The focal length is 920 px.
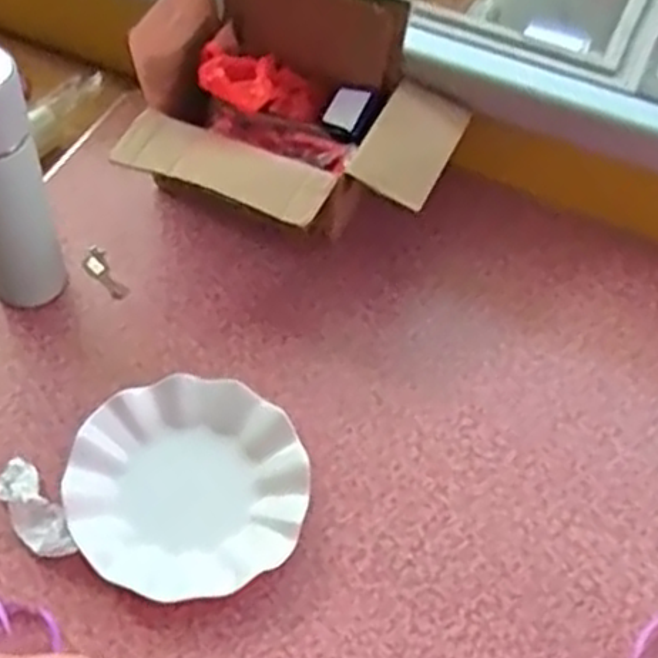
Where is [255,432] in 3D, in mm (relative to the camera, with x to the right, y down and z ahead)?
(-59, 83, 740)

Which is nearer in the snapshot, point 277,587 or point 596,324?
point 277,587

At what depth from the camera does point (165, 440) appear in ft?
2.418

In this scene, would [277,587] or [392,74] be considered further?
[392,74]

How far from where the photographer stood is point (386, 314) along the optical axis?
0.837 metres

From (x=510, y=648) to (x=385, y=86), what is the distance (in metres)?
0.496

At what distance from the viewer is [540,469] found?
759mm

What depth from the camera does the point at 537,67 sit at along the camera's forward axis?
0.853 m

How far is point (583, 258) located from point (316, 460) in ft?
1.112

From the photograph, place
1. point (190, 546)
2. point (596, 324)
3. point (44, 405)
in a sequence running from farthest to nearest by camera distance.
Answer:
1. point (596, 324)
2. point (44, 405)
3. point (190, 546)

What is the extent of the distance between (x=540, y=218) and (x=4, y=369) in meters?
0.523

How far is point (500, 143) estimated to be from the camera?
88.7 cm

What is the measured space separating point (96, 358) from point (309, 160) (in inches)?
10.28

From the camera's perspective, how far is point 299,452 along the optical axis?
731mm

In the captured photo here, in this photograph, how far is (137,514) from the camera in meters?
0.698

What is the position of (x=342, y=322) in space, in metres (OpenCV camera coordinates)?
(0.012, -0.006, 0.828)

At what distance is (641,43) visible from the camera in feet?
2.876

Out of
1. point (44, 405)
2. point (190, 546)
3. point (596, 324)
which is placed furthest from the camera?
point (596, 324)

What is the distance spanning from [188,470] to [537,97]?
46.7cm

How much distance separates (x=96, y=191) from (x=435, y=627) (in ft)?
1.687

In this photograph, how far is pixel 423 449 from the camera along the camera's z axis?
75.9cm

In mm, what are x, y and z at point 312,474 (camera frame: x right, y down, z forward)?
(-13, 116, 737)
